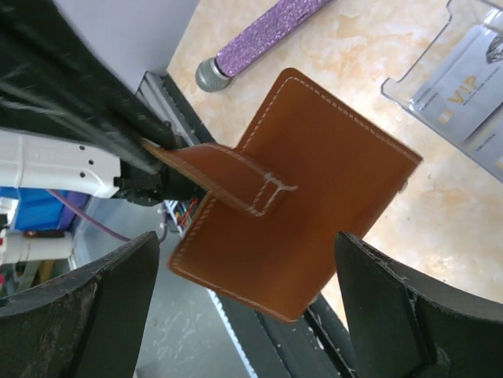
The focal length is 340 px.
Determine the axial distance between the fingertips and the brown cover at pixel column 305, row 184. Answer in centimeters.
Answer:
1.8 centimeters
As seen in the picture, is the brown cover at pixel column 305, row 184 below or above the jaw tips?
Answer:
above
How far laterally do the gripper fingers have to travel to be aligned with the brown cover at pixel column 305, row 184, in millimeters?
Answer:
26 millimeters to the right
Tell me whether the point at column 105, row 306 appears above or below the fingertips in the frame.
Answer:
below
